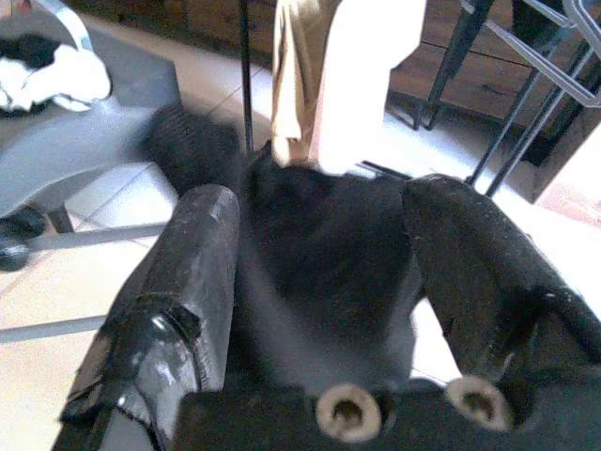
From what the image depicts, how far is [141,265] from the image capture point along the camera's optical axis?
0.211 feet

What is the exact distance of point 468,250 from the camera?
0.227ft

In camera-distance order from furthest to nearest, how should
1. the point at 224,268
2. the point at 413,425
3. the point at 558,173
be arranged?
the point at 558,173
the point at 224,268
the point at 413,425

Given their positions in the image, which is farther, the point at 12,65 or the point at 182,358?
the point at 12,65

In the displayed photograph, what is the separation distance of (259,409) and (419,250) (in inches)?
2.27

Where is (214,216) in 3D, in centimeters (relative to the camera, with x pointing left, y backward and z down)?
(1.8, -7.6, -0.1)

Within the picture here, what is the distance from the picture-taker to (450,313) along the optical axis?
0.08 metres

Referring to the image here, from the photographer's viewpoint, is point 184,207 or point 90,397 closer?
point 90,397

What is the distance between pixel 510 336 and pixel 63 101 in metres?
0.84

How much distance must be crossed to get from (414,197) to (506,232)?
0.104 ft

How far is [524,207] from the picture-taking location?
1.13m

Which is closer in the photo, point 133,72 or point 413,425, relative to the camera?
point 413,425

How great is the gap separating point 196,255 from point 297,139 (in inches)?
25.30

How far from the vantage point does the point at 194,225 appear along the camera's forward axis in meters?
0.07

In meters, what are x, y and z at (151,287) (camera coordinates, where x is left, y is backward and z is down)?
(0.024, -0.060, 0.011)

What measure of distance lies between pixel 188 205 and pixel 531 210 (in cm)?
127.4

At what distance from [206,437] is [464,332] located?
0.05 m

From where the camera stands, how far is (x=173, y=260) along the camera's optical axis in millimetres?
63

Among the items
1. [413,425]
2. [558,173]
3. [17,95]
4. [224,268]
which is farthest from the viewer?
[558,173]

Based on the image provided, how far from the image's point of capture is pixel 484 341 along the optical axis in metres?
0.06

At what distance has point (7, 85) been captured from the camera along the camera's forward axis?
65.4cm

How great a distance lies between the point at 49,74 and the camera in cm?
67.3

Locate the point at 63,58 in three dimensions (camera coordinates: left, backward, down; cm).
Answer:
(44.1, -68.9, -30.1)
